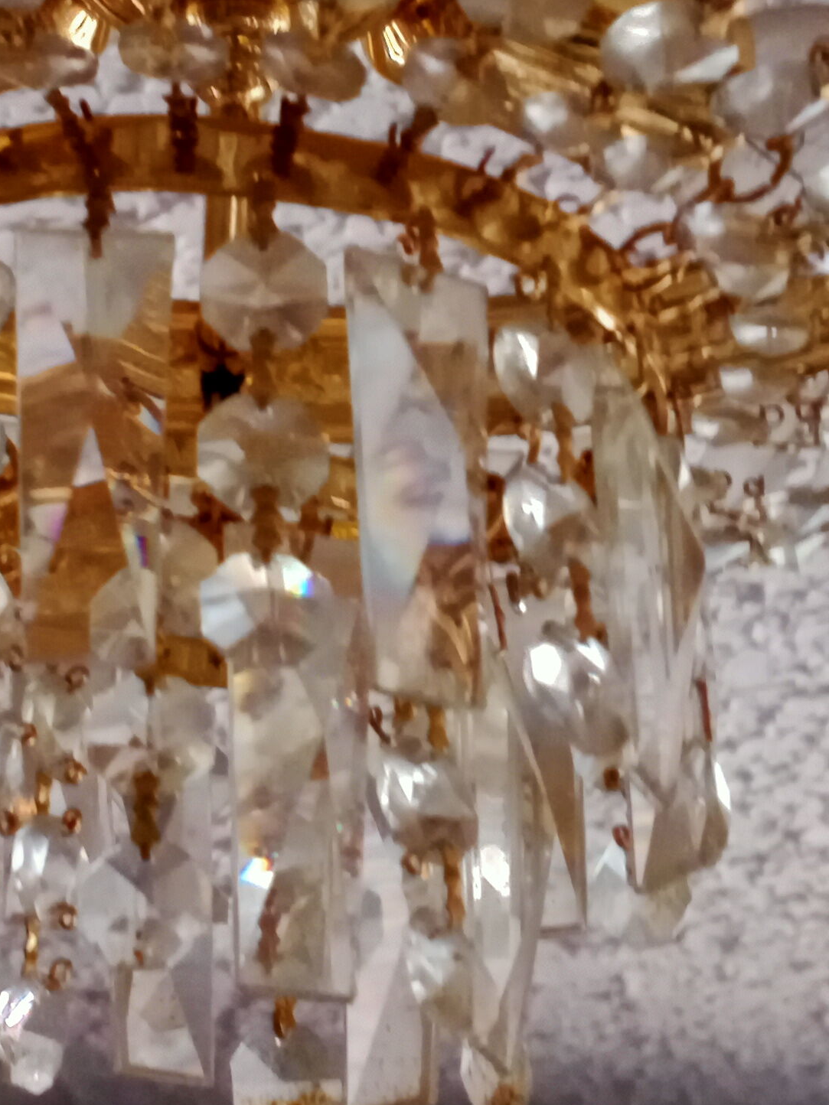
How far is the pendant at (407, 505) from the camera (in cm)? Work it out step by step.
Endpoints: (401, 259), (419, 702)
Physical size ≈ 4.8 cm
Size in the image = √((419 - 401)² + (702 - 259)²) = 443 px
Focal length ≈ 2540 px
Depth = focal length · physical size / size in the image = 2540 · 4.8 / 443 = 27.5 cm
